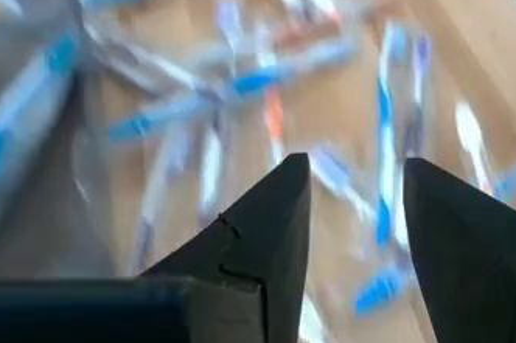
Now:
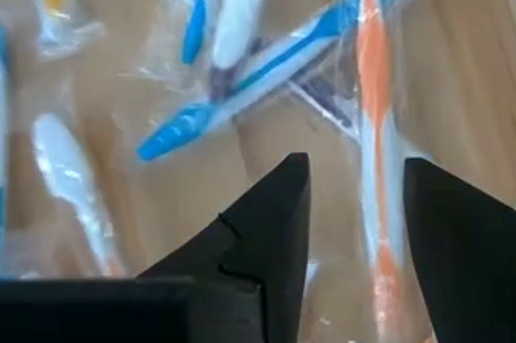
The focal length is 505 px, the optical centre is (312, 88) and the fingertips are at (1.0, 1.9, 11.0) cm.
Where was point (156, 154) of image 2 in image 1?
[367, 308]
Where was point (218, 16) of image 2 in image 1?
[395, 215]
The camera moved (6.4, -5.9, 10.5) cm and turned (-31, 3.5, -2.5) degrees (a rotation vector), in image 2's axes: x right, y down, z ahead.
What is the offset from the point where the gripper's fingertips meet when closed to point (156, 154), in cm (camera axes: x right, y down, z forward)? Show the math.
In image 1: (367, 308)
Lens distortion: small
Corrected for the turn = (367, 308) rotated by (31, -3.5, 2.5) degrees = (329, 23)
Shift in x = 329 - 156 = 173 px
Pixels from centre = 329 - 312 = 17 px
Depth = (focal length * move right - pixels from centre * move ahead) / shift = (505 * 6.4 - 17 * 10.5) / 173 = (3232 - 178.5) / 173 = 3053.5 / 173 = 17.7 cm
Right of the camera = (x - centre x) * depth / focal length = (156 - 312) * 17.7 / 505 = -5.5 cm
Down from the camera = (y - centre y) * depth / focal length = (154 - 88) * 17.7 / 505 = 2.3 cm
Offset = (right, down, depth) - fingertips = (-5.5, 2.3, 17.7) - (1.0, 1.9, 11.0) = (-6.5, 0.4, 6.7) cm
Between the fingers? no
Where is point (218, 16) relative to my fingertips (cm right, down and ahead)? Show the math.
In image 1: (395, 215)
Lens distortion: small
Corrected for the turn = (395, 215) rotated by (31, -3.5, 2.5) degrees = (364, -62)
Shift in x = 364 - 218 = 146 px
Pixels from centre = 364 - 312 = 52 px
Depth = (focal length * move right - pixels from centre * move ahead) / shift = (505 * 6.4 - 52 * 10.5) / 146 = (3232 - 546) / 146 = 2686 / 146 = 18.4 cm
Right of the camera = (x - centre x) * depth / focal length = (218 - 312) * 18.4 / 505 = -3.4 cm
Down from the camera = (y - centre y) * depth / focal length = (16 - 88) * 18.4 / 505 = -2.6 cm
Offset = (right, down, depth) - fingertips = (-3.4, -2.6, 18.4) - (1.0, 1.9, 11.0) = (-4.4, -4.5, 7.4) cm
Between the fingers? no
